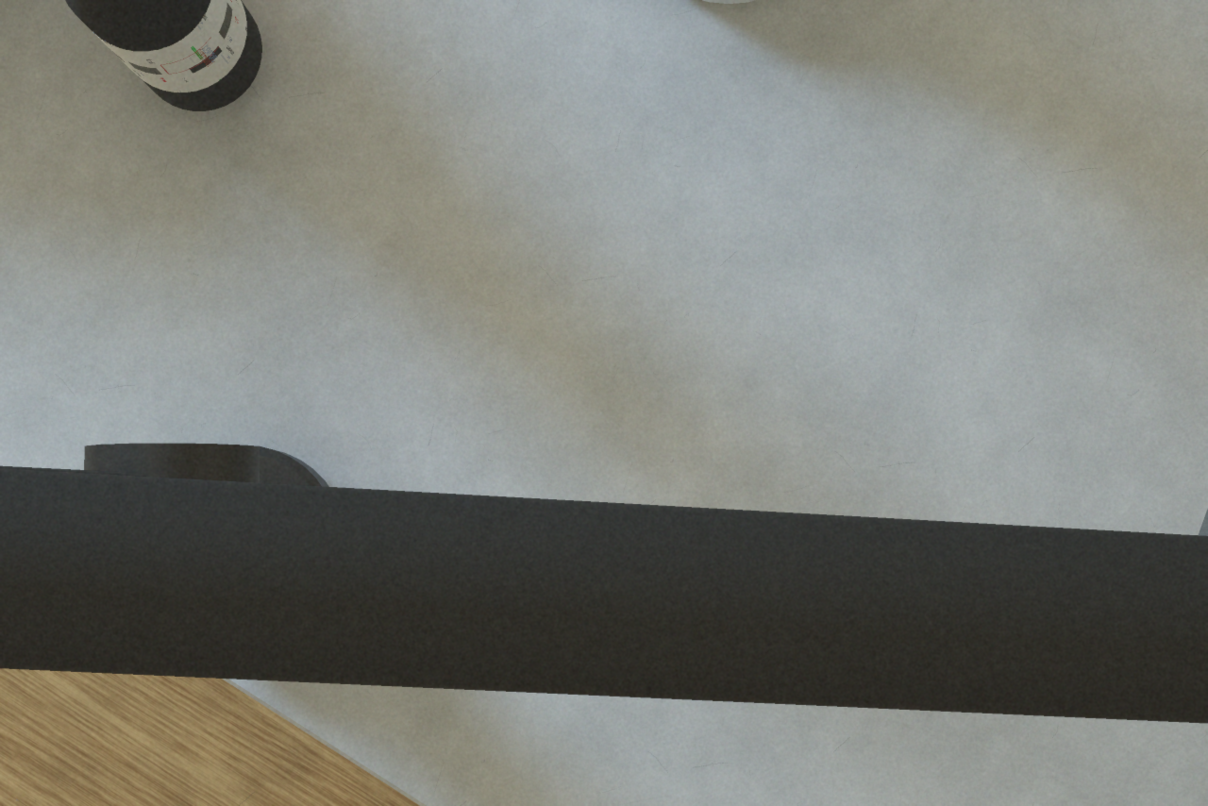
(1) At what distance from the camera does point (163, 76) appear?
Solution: 856 millimetres
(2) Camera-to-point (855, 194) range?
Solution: 923 millimetres
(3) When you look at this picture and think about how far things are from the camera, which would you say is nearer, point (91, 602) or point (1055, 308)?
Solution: point (91, 602)
